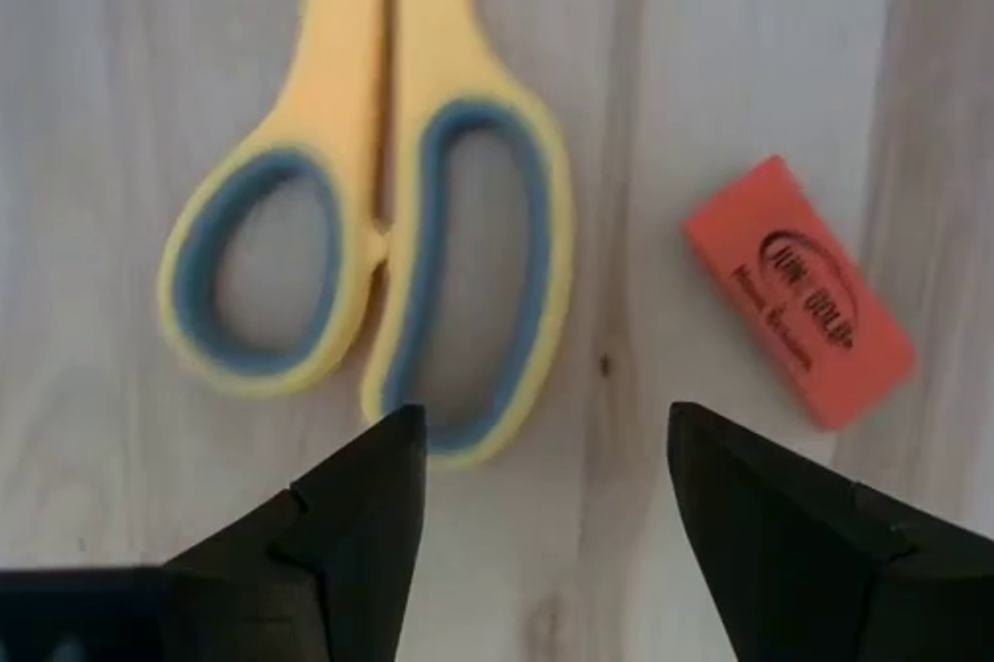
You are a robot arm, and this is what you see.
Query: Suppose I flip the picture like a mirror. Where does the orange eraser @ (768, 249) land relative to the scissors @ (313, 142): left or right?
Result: Left.
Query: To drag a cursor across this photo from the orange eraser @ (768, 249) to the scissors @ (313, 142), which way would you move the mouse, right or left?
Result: Left.
